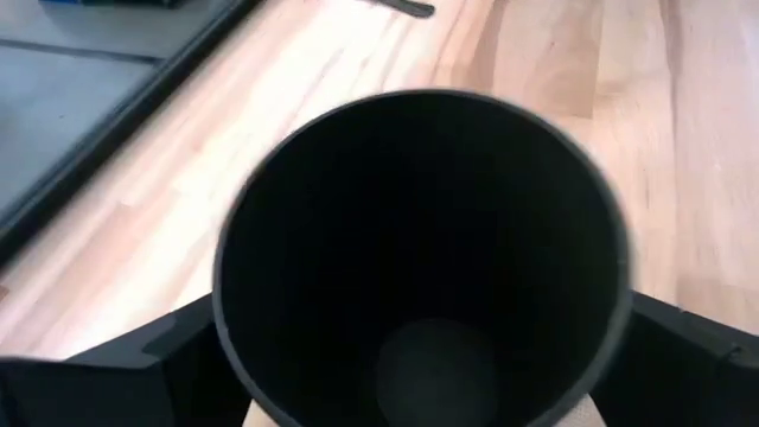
(1) Is the gripper pointing at the dark cup tightly enough, meaning within 1 centimetre? Yes or no?
Solution: no
(2) What is the depth gap between the gripper fingertips and the dark cup, along the approach direction only?
Solution: 4.0 centimetres
